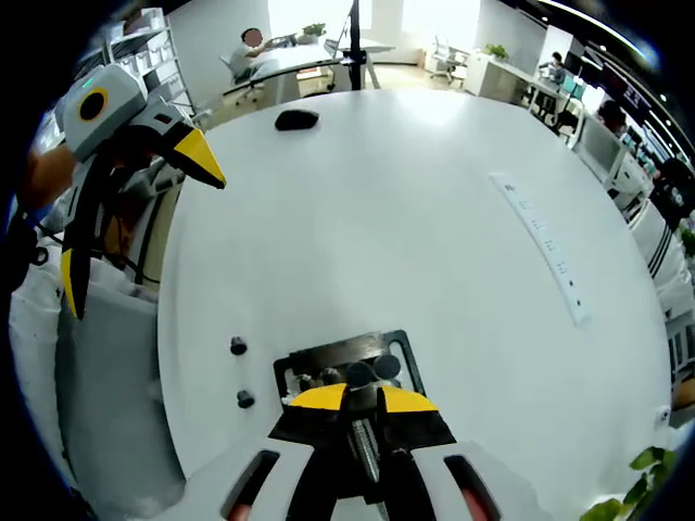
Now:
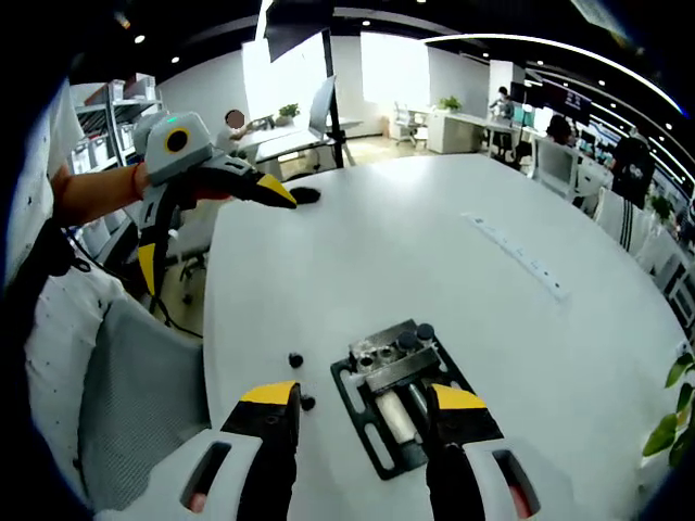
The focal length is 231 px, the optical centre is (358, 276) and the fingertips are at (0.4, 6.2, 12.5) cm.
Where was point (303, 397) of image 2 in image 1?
[242, 394]
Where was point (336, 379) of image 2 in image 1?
[278, 377]
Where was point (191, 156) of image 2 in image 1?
[114, 117]
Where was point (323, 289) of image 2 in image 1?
[289, 255]
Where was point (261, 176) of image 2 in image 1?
[188, 132]
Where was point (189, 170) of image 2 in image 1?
[116, 132]
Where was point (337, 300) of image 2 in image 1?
[302, 274]
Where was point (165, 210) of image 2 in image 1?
[92, 190]
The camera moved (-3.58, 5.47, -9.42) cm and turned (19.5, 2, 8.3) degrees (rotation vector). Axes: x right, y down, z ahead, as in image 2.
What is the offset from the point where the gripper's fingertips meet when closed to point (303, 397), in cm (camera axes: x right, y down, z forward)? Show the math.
In image 1: (242, 394)
Lens distortion: too large to triangulate
Depth by eye ≈ 22.5 cm
Right of the camera ≈ -6.1 cm
Down from the camera ≈ 13.4 cm
Offset = (right, down, depth) − fingertips = (-6.1, 13.4, 22.5) − (0.4, 6.2, 12.5) = (-6.5, 7.2, 10.0) cm
Between the fingers? no
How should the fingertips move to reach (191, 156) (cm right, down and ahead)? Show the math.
In image 1: (114, 117)
Lens distortion: too large to triangulate
Depth by eye ≈ 16.9 cm
Right of the camera ≈ -17.4 cm
Down from the camera ≈ -12.5 cm
Offset = (right, down, depth) − fingertips = (-17.4, -12.5, 16.9) − (0.4, 6.2, 12.5) = (-17.8, -18.7, 4.4) cm
Between the fingers? no
